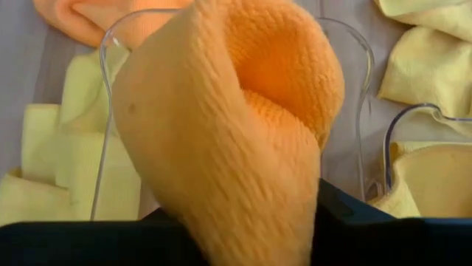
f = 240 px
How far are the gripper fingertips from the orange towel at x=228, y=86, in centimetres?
5.9 cm
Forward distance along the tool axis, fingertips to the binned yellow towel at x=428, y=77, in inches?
5.7 in
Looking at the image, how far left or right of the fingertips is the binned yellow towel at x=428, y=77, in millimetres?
Right by 182 mm
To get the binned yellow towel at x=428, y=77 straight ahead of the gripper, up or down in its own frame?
Up
